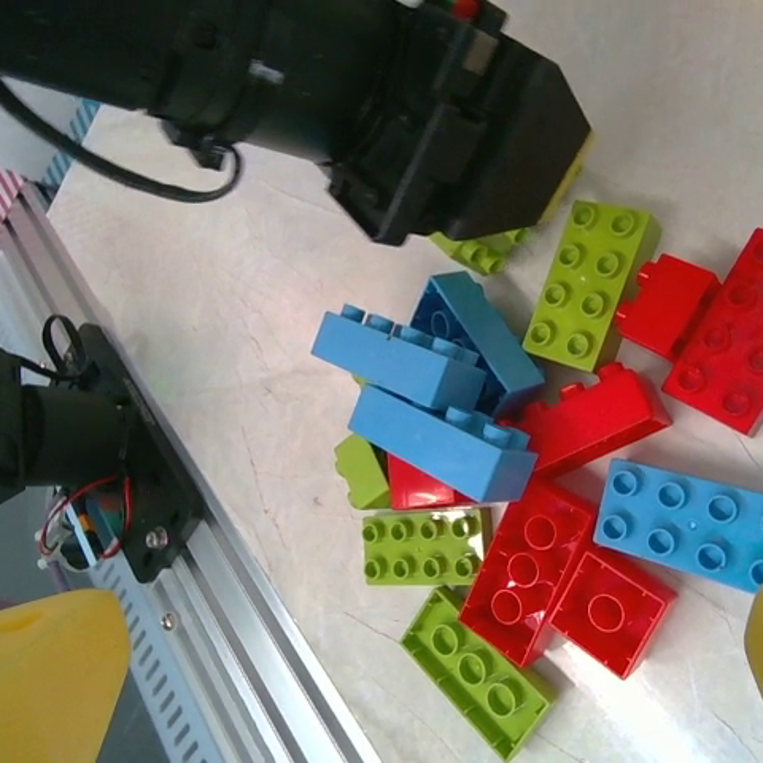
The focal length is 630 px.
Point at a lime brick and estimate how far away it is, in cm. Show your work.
Pixel: (608, 242)
Edge pixels: (564, 364), (621, 209)
Apparent span = √((621 - 564)² + (364 - 209)²) = 165 px
Actual span ≈ 6.1 cm
Depth = focal length × actual span / apparent span = 630 × 6.1 / 165 = 23.3 cm
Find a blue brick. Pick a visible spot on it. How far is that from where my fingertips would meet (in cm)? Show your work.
Where the fingertips would meet: at (434, 619), depth ≈ 9.3 cm
Blue brick: at (724, 533), depth ≈ 20.2 cm
Forward = object depth - fingertip depth = 20.2 - 9.3 = 10.9 cm
Right of the fingertips ≈ 9.6 cm
Down from the fingertips ≈ 1.4 cm
Straight-line distance = √(forward² + right² + down²) = √(10.9² + 9.6² + 1.4²) = 14.6 cm
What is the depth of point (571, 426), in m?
0.223
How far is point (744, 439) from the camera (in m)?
0.219
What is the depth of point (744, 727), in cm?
20.8
